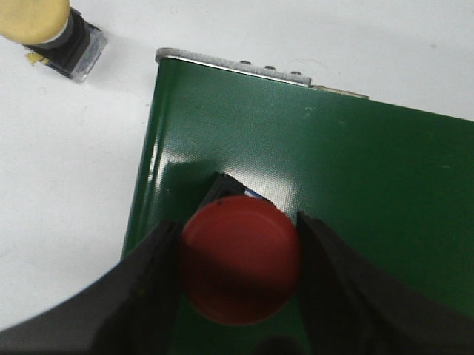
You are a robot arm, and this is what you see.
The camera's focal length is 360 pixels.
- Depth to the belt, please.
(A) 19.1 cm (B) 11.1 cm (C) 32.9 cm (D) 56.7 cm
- (A)
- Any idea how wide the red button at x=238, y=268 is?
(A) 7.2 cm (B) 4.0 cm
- (B)
